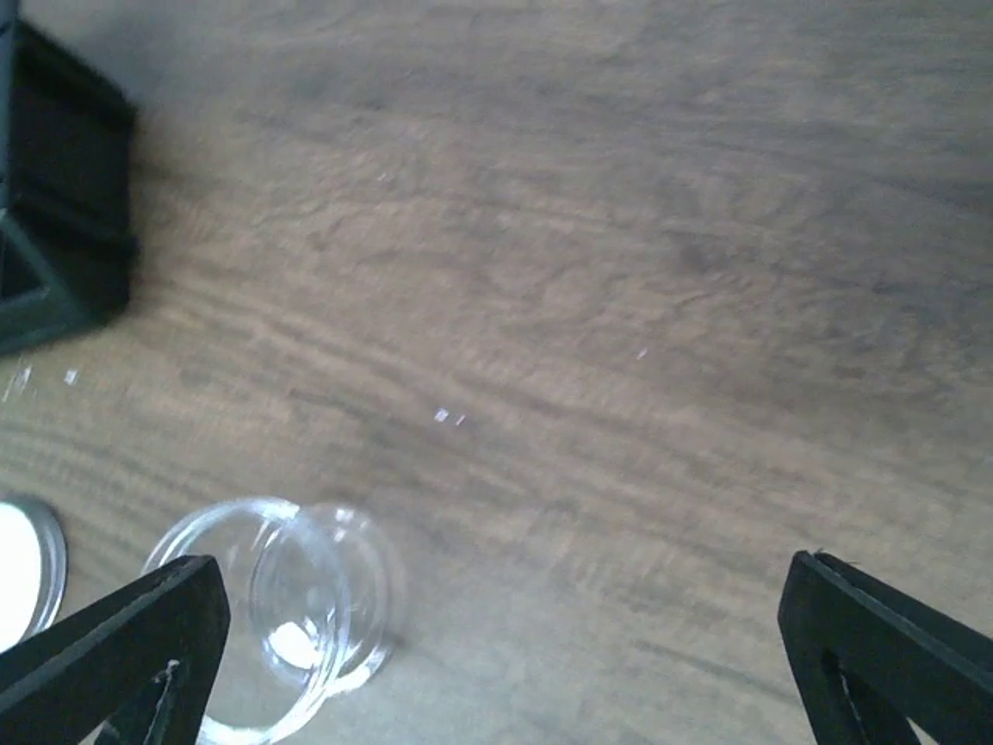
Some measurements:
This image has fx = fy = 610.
Where along the depth axis is the round lid at pixel (x=33, y=544), counting from the camera? No need to be exact. About 12 in.
In image terms, is the round lid at pixel (x=33, y=544) left of the end effector? Yes.
